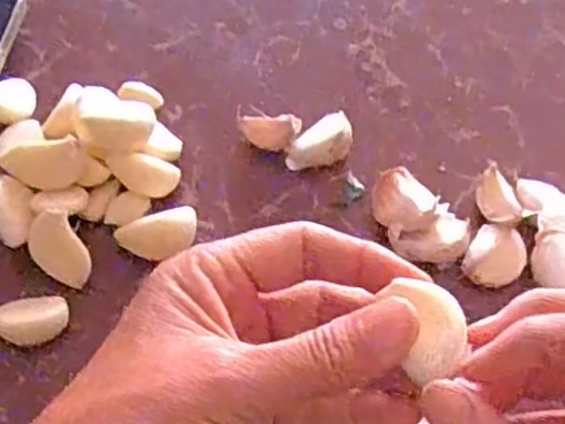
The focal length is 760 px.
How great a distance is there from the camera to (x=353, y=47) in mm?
400

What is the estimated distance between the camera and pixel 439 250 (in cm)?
33.2

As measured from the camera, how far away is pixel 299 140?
349 millimetres

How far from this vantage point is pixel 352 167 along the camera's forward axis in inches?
14.20

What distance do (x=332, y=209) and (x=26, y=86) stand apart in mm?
152

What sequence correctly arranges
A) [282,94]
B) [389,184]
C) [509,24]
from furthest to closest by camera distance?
[509,24], [282,94], [389,184]

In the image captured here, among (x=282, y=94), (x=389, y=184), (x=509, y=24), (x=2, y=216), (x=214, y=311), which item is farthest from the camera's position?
(x=509, y=24)

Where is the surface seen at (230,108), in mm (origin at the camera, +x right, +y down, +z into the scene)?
(-25, -50, 369)

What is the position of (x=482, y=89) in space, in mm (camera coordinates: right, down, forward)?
(104, -64, 397)

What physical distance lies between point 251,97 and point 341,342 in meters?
0.179

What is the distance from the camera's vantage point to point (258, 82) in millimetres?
380

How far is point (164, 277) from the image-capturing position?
0.248m

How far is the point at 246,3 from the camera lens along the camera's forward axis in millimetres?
408

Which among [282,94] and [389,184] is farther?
[282,94]

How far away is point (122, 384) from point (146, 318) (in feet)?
0.085

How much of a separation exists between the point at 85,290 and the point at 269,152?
105 millimetres

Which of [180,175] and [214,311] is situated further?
[180,175]

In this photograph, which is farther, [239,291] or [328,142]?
[328,142]

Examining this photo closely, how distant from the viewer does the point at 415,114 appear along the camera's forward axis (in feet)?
1.262

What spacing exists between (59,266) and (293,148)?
11.5 cm

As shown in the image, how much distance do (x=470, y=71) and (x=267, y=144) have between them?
0.406ft

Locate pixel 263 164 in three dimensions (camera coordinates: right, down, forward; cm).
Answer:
(-0.9, -2.2, 35.7)

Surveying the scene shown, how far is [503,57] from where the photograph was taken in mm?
410
